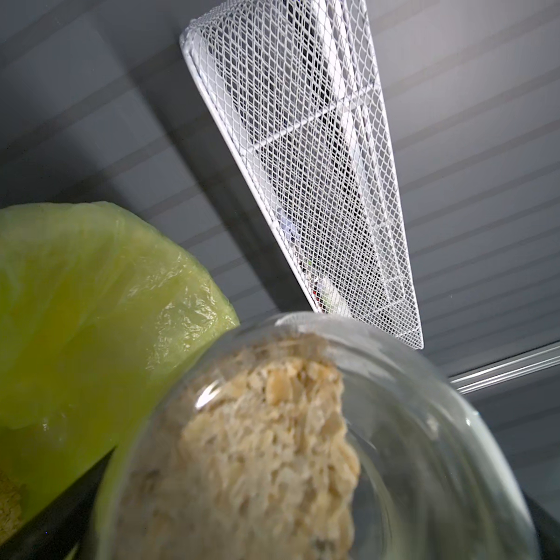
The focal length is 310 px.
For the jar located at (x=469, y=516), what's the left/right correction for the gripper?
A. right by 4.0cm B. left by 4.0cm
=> A.
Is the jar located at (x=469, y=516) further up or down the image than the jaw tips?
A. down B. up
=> A.
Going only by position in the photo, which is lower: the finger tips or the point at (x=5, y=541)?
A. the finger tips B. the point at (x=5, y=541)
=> B.
